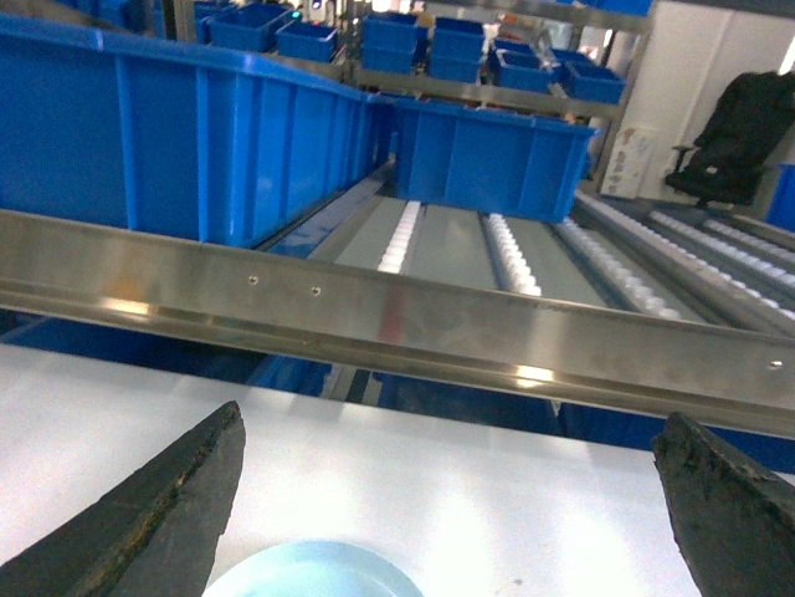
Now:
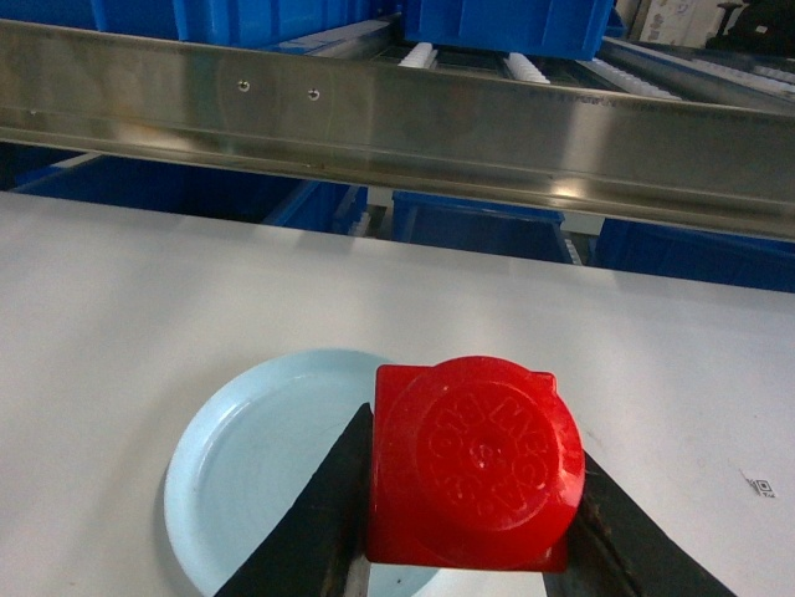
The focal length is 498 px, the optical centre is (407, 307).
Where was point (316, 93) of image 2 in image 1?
[317, 290]
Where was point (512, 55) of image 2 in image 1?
[492, 216]
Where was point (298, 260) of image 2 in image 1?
[289, 427]
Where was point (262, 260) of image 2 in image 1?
[254, 427]
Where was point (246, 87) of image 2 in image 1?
[255, 281]
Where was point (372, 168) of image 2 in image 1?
[364, 347]
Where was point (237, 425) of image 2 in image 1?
out of view
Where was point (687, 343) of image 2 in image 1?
[658, 525]
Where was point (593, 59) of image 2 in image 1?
[564, 220]
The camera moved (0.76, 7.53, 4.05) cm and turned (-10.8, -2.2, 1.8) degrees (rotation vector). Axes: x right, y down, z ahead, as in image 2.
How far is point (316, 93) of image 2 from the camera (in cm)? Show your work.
Match in image 1: (317, 290)
Lens distortion: small
Corrected for the turn = (317, 290) rotated by (10.8, 2.2, -1.8) degrees = (333, 197)
Disparity in y = 197 − 93 = 104 px
Pixels from centre = 197 − 307 = -110 px
Depth = (focal length × move down − pixels from centre × move ahead) ÷ disparity = (498 × 7.53 − (-110) × 4.05) ÷ 104 = (3749.94 − (-445.5)) ÷ 104 = 4195.44 ÷ 104 = 40.3 cm
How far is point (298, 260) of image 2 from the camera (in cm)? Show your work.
Match in image 1: (289, 427)
Lens distortion: small
Corrected for the turn = (289, 427) rotated by (10.8, 2.2, -1.8) degrees = (314, 334)
Disparity in y = 334 − 260 = 74 px
Pixels from centre = 334 − 307 = 27 px
Depth = (focal length × move down − pixels from centre × move ahead) ÷ disparity = (498 × 7.53 − 27 × 4.05) ÷ 74 = (3749.94 − 109.35) ÷ 74 = 3640.59 ÷ 74 = 49.2 cm
